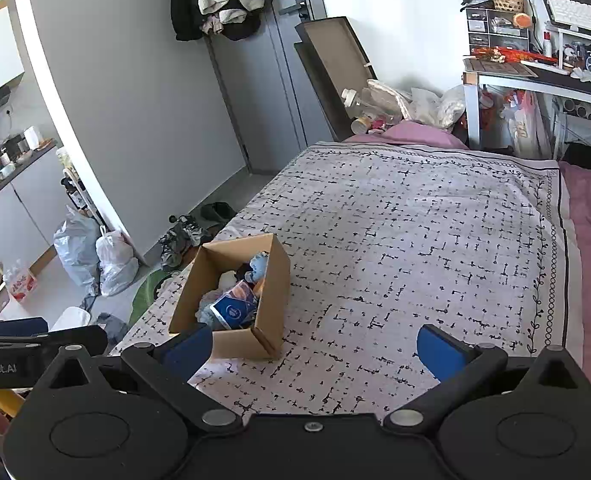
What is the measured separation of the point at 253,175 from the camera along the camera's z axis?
6.678 ft

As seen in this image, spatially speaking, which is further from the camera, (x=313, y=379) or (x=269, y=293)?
(x=269, y=293)

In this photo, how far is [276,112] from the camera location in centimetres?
165.8

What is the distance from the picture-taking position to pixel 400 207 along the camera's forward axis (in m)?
0.651

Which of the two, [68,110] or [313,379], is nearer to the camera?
[313,379]

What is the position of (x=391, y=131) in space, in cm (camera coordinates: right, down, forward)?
(30.3, -35.0, 94.7)

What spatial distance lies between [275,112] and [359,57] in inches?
24.11

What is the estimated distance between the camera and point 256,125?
1800 millimetres

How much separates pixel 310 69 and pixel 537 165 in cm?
77.8

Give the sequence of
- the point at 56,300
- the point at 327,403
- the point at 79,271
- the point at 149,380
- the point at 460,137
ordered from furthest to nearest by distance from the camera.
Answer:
the point at 56,300
the point at 79,271
the point at 460,137
the point at 327,403
the point at 149,380

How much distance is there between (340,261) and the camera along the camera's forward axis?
1.907 feet

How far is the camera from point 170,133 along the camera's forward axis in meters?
1.539

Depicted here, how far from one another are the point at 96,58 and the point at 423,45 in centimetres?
141.4

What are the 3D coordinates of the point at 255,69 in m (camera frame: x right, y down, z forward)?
(-0.226, -0.917, 1.540)

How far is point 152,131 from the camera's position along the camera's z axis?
1.443m

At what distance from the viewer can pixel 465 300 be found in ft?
1.415

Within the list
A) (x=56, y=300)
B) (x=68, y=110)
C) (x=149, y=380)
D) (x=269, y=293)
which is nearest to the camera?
(x=149, y=380)

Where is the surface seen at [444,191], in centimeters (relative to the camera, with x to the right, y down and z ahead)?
(32.7, -10.9, 64.8)

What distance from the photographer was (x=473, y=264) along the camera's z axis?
47.5 cm

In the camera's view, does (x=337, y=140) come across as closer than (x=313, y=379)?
No

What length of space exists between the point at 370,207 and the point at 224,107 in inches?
57.30

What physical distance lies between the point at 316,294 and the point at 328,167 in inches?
17.13

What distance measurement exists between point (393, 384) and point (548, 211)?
513 mm
